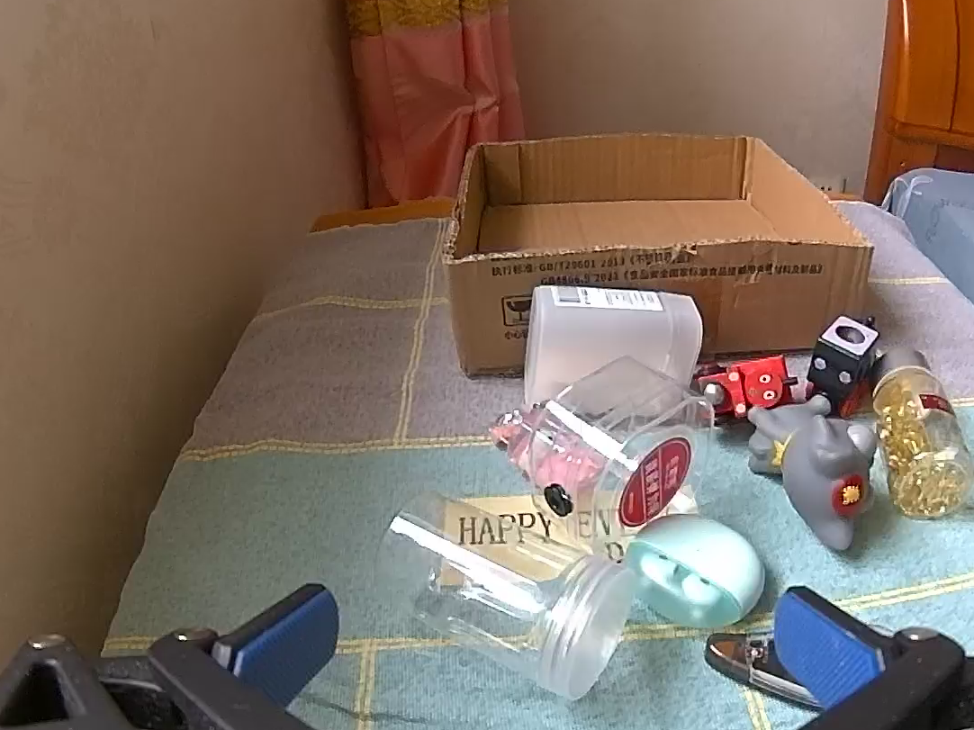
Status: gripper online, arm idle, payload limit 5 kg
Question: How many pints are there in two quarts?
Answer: Four pints

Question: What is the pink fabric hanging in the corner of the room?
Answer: A curtain

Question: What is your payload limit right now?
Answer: 5 kg

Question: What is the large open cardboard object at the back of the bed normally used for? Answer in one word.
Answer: Storage

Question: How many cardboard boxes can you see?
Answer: Just one

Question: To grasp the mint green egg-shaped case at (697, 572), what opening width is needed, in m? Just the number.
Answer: 0.058

